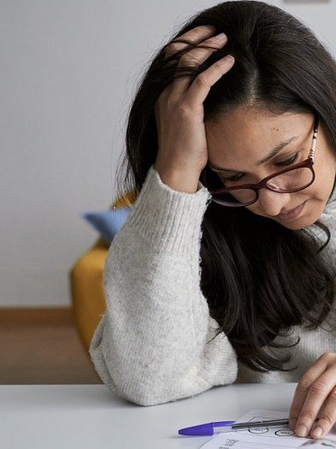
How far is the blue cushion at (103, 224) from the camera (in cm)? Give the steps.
Opposite edges: (82, 214), (129, 214)
Physical size parallel to the image plane ≈ 18.6 cm
Size in the image = 129 − 82 = 47 px
Focal length ≈ 840 px
Depth = focal length × physical size ÷ size in the image = 840 × 18.6 ÷ 47 = 332.4 cm
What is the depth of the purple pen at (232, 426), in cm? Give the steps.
Opposite edges: (178, 433), (287, 418)
Physical size parallel to the image plane ≈ 13.1 cm
Size in the image = √((287 − 178)² + (433 − 418)²) = 110 px
Depth = focal length × physical size ÷ size in the image = 840 × 13.1 ÷ 110 = 100.0 cm
